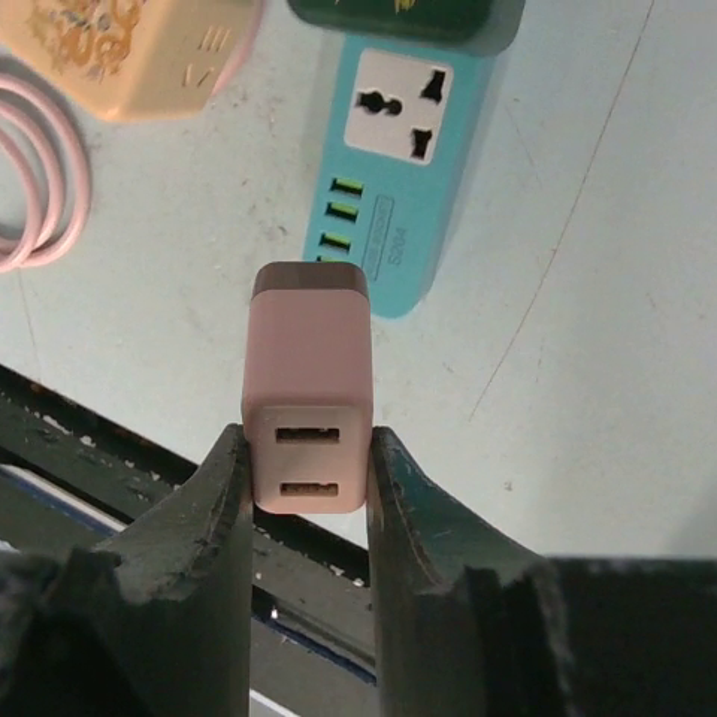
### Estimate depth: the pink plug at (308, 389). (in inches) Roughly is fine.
Approximately 5 in

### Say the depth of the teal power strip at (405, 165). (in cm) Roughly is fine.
Approximately 23 cm

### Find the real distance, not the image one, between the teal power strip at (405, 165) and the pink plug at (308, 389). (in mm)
Approximately 139 mm

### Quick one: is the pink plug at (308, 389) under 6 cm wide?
Yes

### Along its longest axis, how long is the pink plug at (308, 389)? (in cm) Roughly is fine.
Approximately 5 cm

